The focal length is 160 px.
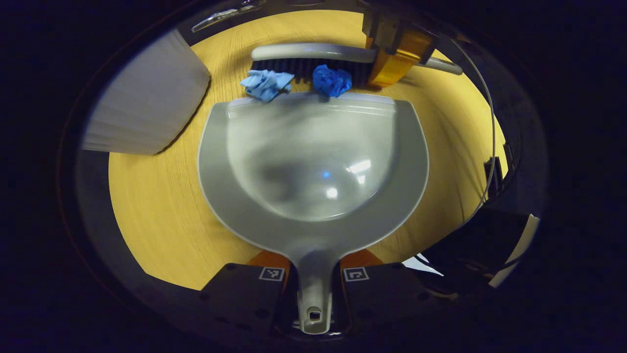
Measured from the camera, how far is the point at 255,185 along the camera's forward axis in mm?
154

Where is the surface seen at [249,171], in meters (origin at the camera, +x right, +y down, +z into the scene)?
(-0.068, -0.007, 0.154)

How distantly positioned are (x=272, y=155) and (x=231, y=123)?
6.9 cm

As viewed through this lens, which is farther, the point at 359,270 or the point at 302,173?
the point at 302,173

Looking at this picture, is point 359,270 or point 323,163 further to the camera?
point 323,163

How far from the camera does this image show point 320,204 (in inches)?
6.03

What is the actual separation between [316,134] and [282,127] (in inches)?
1.45

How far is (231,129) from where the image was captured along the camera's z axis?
15.2 cm

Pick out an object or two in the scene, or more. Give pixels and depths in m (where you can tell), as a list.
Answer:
- dark blue paper wad [331,81]
- light blue paper wad [265,84]
- grey dustpan [313,161]: 0.155 m
- white ribbed garbage bin [147,103]
- yellow table [156,205]
- broom [313,54]

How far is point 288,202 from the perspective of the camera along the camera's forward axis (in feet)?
0.503

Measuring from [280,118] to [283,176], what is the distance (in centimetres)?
7.1

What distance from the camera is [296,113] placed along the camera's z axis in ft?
0.499

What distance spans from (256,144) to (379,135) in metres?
0.134

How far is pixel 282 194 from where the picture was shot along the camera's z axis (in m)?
0.154

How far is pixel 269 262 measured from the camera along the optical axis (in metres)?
0.089

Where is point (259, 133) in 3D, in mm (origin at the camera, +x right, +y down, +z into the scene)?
(-58, -55, 154)

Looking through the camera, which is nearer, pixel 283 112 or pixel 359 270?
pixel 359 270

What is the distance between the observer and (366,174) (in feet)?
0.512
